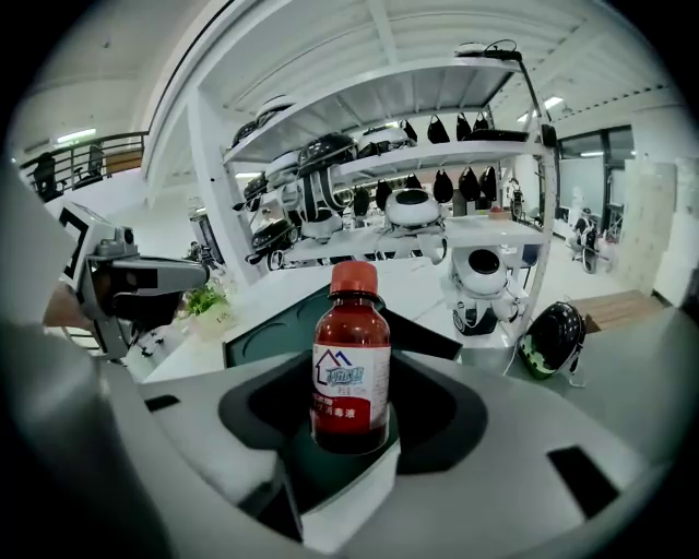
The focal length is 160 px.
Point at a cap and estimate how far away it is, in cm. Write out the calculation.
Position in the image: (351, 276)
Edge pixels: (332, 276), (377, 278)
Apparent span = √((377 − 332)² + (278 − 276)²) = 45 px
Real span ≈ 3.1 cm
Distance = focal length × real span ÷ apparent span = 160 × 3.1 ÷ 45 = 11.0 cm
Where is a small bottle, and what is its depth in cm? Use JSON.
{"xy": [353, 336], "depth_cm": 9.3}
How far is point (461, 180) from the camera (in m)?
1.018
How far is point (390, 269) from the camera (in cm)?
52.1
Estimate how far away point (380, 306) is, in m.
0.255
